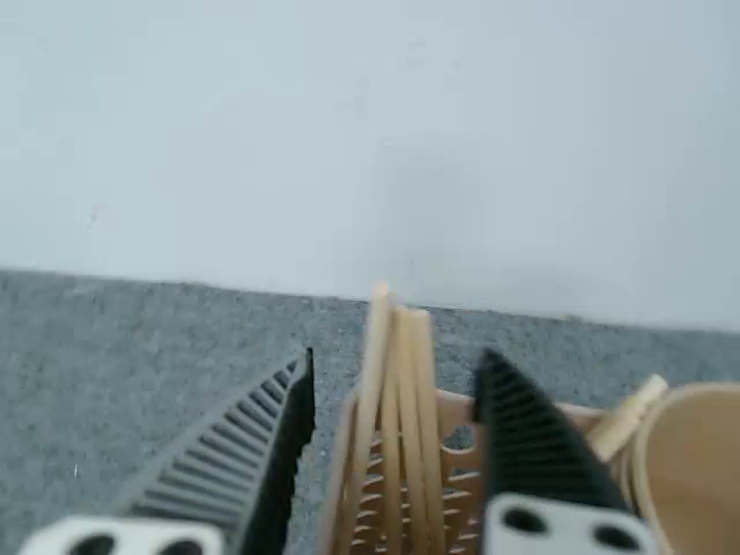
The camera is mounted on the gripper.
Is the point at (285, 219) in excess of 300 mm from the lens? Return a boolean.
true
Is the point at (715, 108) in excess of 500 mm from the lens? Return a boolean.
false
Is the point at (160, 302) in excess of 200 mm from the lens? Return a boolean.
true
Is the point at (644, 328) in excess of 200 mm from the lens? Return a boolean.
true
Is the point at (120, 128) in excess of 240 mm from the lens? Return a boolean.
true
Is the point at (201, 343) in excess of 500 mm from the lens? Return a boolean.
false
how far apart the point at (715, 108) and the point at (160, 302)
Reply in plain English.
The vector from the point at (715, 108) to the point at (160, 302) has a length of 391 mm.
